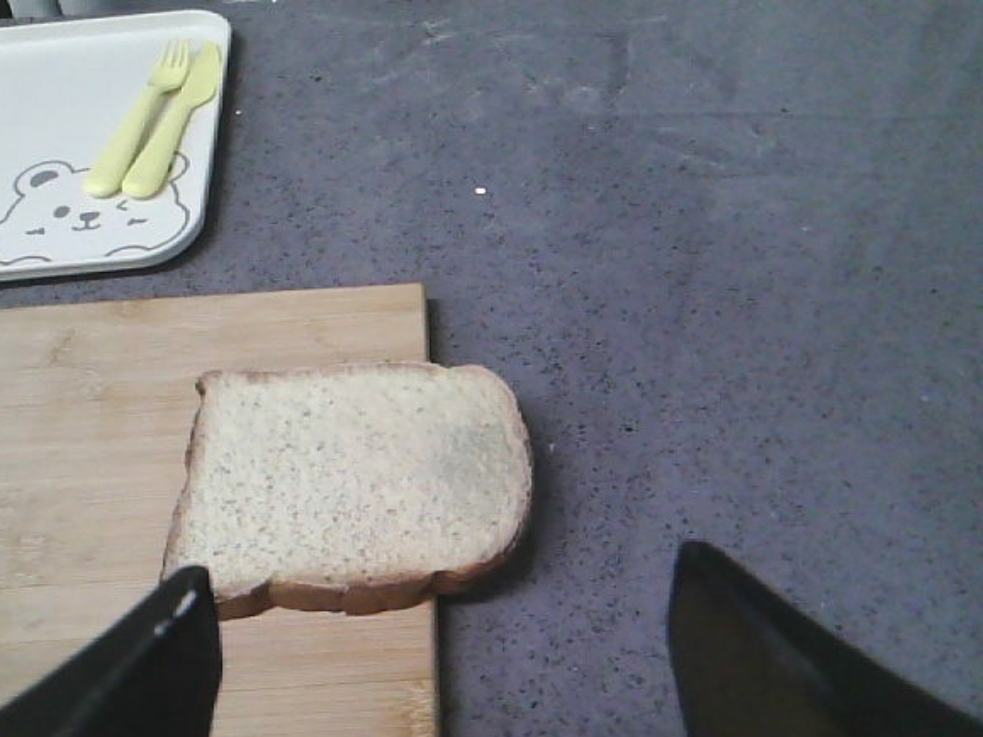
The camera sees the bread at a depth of thirty-two centimetres.
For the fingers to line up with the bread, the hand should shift four centimetres to the left.
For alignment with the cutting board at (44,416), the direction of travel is left.
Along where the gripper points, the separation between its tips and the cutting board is twenty-five centimetres.
